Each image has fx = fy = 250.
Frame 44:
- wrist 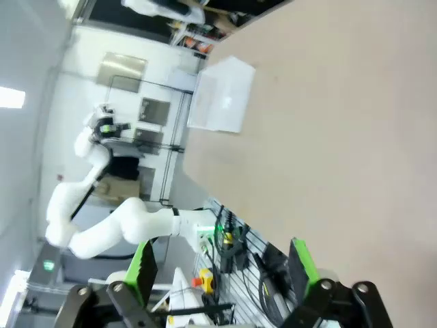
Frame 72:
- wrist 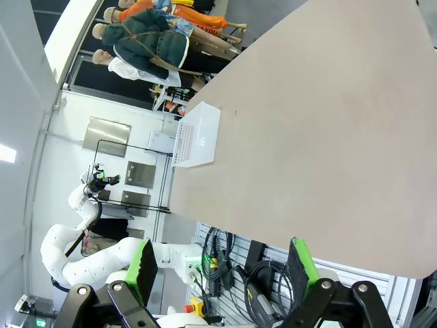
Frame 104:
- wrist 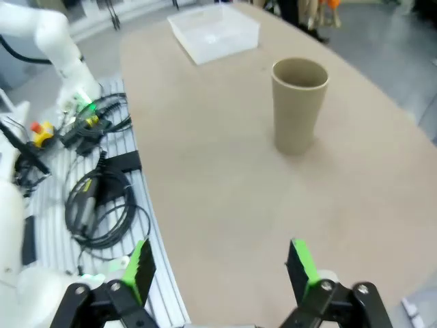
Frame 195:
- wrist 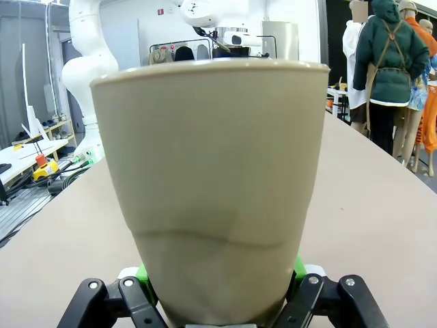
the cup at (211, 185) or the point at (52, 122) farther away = point at (52, 122)
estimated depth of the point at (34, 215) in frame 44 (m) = 3.41
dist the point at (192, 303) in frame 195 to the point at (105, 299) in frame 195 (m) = 0.04
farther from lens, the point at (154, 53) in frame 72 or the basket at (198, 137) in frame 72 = point at (154, 53) in frame 72
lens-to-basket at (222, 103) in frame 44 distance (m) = 0.82
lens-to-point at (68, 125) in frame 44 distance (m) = 3.57
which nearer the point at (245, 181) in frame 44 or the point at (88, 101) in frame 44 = point at (245, 181) in frame 44
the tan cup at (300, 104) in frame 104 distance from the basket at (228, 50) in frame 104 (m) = 0.42
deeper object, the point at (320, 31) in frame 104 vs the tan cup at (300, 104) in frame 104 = point at (320, 31) in frame 104
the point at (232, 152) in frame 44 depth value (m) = 0.71
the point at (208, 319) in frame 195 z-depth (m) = 0.09
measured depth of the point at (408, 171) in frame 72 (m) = 0.26
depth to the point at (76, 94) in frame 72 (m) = 3.82
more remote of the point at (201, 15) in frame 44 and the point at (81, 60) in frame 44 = point at (81, 60) in frame 44
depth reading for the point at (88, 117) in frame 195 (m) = 0.72
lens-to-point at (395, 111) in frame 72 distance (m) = 0.29
